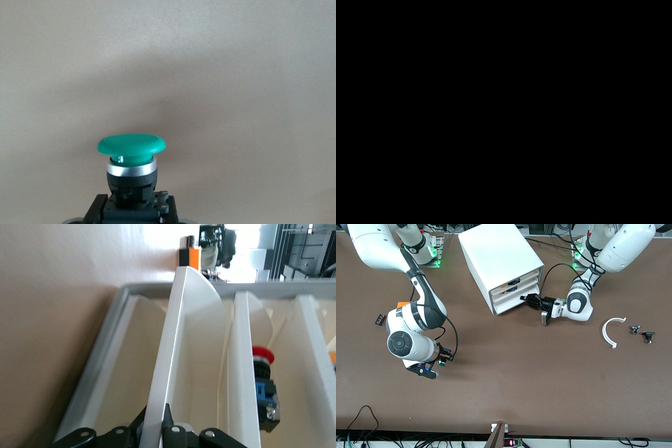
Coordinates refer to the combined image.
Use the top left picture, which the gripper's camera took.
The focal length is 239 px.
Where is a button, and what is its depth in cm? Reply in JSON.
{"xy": [131, 145], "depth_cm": 12.8}
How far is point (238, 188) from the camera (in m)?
0.328
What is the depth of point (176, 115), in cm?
29.9
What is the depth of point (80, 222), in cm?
12.1
